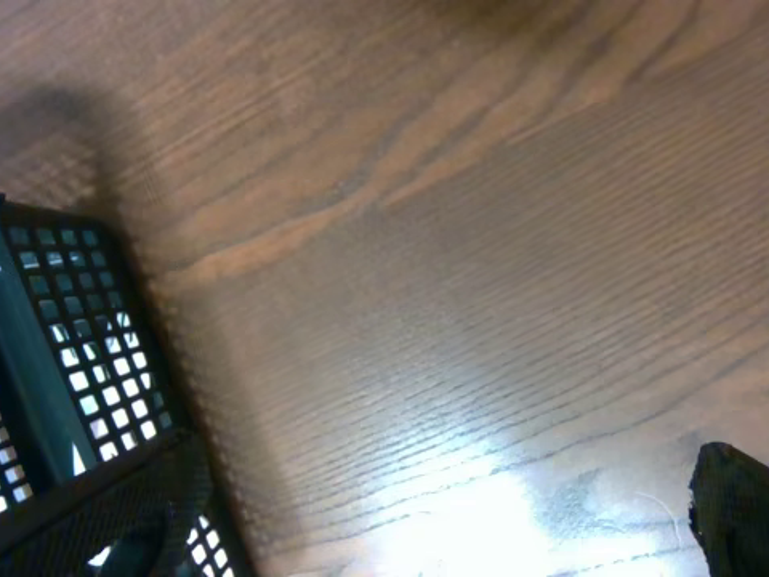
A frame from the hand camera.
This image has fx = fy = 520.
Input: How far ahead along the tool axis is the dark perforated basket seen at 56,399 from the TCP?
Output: 0.114 meters.
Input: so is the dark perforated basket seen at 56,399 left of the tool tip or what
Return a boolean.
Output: True
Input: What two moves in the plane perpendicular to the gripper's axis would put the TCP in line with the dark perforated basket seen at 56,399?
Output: 0.174 meters to the left / 0.070 meters down.
